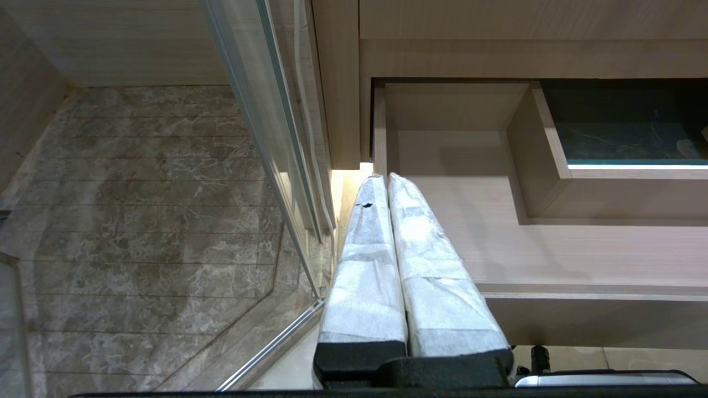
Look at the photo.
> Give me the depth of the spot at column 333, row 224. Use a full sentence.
The spot at column 333, row 224 appears at a camera distance of 78.9cm.
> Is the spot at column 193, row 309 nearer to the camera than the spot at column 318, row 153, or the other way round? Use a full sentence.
Depth-wise, of the spot at column 318, row 153 and the spot at column 193, row 309, the nearer is the spot at column 318, row 153.
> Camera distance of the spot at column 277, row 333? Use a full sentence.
The spot at column 277, row 333 sits 69.7cm from the camera.
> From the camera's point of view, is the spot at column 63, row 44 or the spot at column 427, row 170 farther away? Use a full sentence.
In this photo, of the spot at column 427, row 170 and the spot at column 63, row 44, the more distant one is the spot at column 63, row 44.
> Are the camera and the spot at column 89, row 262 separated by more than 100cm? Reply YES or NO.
NO
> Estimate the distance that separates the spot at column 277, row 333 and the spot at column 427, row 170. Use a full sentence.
The 3D distance between the spot at column 277, row 333 and the spot at column 427, row 170 comes to 42.0cm.
